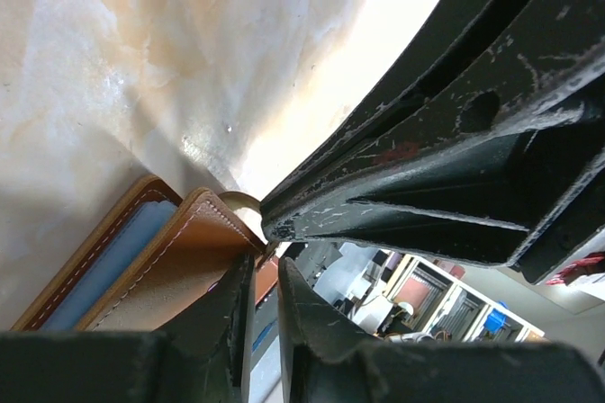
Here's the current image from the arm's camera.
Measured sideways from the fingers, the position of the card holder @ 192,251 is 0.9 inches to the left.
